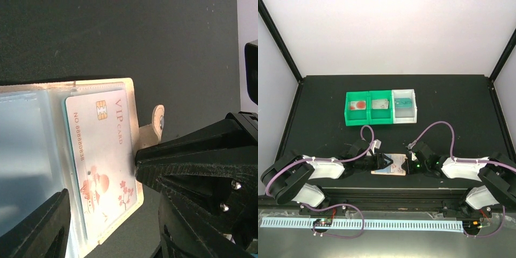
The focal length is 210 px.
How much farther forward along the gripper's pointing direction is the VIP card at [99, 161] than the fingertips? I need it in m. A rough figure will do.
roughly 0.04 meters
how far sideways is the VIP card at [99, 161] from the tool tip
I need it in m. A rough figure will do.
left: 0.01 meters
